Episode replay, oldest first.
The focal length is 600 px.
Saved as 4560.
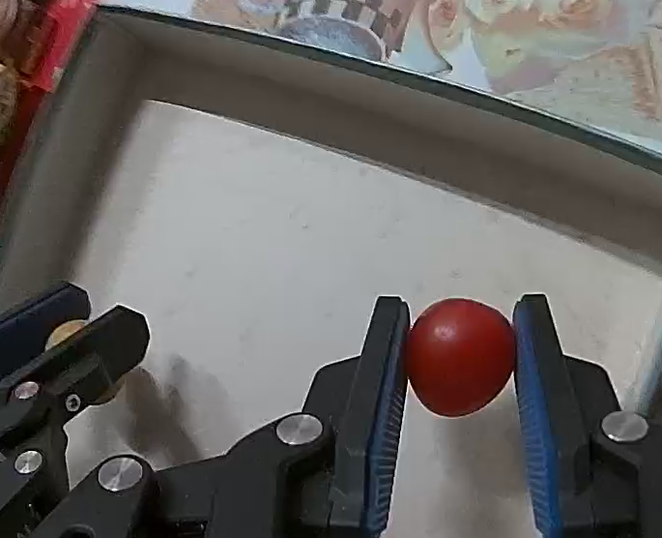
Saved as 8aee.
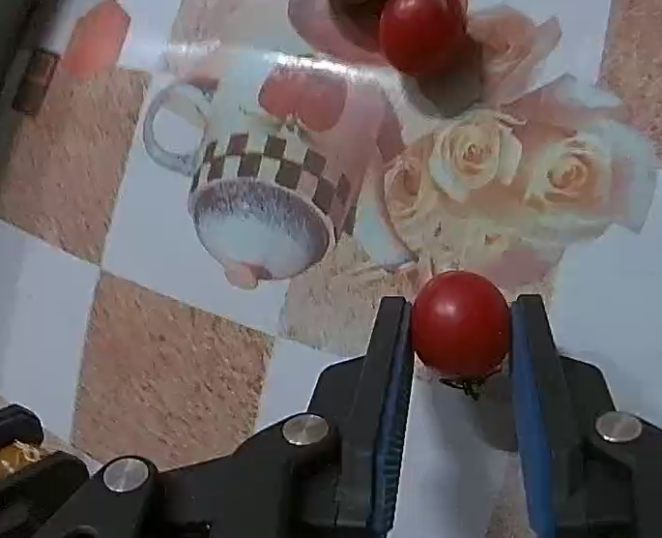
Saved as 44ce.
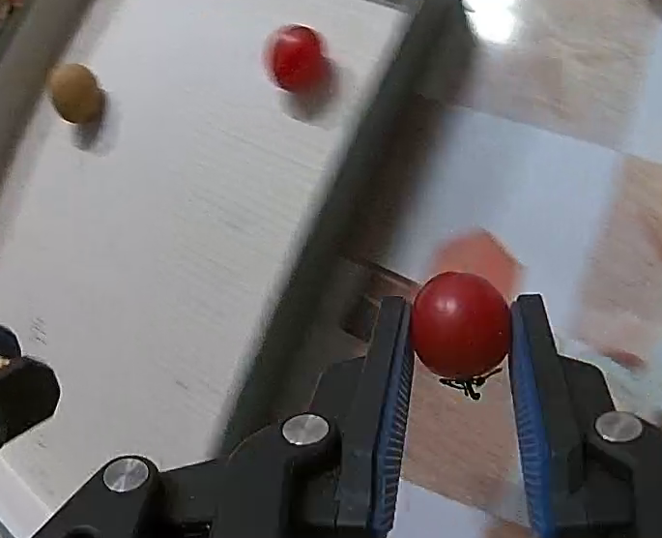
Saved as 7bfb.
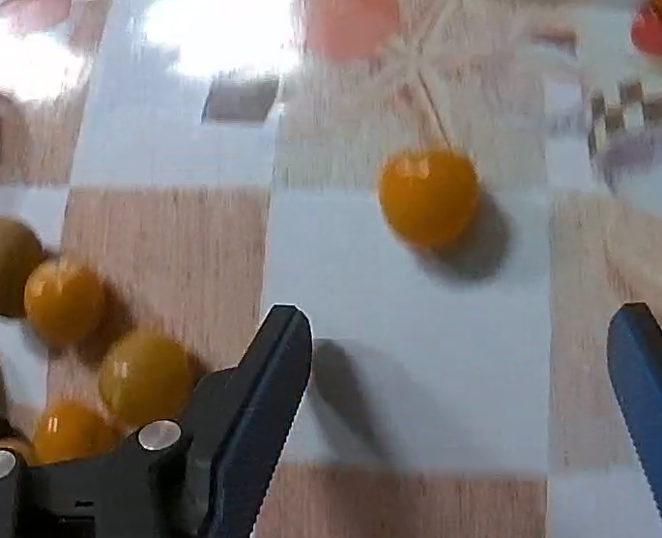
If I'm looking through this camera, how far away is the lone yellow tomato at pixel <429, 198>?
4.5 inches

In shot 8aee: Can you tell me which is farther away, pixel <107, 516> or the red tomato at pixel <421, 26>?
the red tomato at pixel <421, 26>

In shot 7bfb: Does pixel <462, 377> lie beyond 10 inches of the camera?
no

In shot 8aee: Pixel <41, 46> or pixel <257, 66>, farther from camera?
pixel <41, 46>

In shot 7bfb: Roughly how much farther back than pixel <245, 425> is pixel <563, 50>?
1.9 inches

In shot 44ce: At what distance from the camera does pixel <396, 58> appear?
7.0 inches

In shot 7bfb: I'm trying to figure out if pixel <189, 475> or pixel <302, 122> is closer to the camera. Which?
pixel <189, 475>

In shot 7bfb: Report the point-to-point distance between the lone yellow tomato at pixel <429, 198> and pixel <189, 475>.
2.8 inches

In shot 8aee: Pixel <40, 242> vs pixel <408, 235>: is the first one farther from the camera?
yes

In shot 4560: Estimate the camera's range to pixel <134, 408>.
7.8 inches

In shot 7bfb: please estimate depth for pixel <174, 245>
5.8 inches

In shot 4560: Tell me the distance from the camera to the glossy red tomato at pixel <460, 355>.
4.3 inches

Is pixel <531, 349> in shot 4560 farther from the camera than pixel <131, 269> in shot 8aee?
no

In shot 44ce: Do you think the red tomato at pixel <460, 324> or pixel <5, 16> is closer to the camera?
the red tomato at pixel <460, 324>

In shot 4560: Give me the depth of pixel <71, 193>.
8.6 inches

